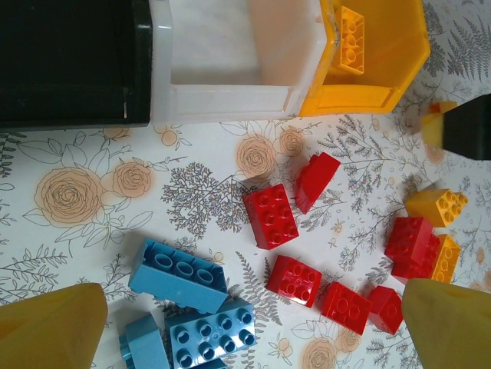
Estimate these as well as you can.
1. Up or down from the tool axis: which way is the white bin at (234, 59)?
Up.
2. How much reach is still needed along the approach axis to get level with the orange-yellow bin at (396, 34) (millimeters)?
248 mm.
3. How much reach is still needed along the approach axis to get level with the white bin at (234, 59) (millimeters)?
216 mm.
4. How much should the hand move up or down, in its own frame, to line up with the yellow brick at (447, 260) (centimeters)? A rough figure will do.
Down 16 cm.
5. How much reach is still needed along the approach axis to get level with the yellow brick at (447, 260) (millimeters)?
202 mm.
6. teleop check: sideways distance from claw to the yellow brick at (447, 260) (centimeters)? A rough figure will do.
Right 23 cm.
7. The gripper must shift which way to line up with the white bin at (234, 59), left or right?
Left.
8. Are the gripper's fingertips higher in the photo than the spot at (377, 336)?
Yes.
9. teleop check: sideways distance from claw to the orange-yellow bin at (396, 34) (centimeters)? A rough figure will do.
Right 14 cm.
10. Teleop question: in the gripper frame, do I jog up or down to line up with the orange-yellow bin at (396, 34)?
Up.
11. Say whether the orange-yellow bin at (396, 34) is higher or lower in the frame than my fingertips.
Higher.
